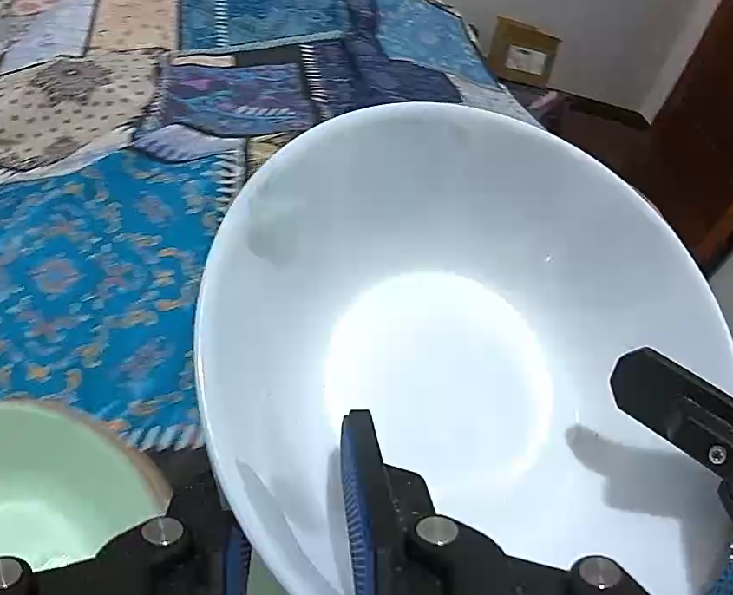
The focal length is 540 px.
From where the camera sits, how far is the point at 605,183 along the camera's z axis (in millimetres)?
139

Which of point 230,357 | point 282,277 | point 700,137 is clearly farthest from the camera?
point 700,137

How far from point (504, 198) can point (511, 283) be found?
2.6cm

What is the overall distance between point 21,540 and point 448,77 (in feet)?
2.299

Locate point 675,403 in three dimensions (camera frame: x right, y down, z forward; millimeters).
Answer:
(73, 25, 109)

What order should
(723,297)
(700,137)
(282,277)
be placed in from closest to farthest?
(282,277), (723,297), (700,137)

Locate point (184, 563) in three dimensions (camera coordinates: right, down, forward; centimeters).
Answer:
(-2.6, 4.0, 6.9)

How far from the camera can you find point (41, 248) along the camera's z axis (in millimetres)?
320

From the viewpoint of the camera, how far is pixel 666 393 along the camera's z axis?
11.2cm

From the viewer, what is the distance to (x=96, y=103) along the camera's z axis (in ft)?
1.716

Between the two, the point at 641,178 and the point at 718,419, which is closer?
the point at 718,419

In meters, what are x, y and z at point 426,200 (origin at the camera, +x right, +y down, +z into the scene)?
(0.017, -0.027, 0.145)

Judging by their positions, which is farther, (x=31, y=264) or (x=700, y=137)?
(x=700, y=137)

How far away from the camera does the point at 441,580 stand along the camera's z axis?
0.226ft

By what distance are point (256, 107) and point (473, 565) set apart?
0.500m

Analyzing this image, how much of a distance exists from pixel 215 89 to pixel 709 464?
62.1 centimetres

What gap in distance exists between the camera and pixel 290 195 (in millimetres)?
117

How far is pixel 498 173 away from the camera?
0.475ft

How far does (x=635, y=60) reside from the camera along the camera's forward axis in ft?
6.374

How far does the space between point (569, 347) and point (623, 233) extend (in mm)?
38

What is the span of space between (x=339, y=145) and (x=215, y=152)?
13.20 inches

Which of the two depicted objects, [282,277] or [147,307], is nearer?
[282,277]

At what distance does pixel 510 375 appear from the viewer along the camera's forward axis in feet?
0.495
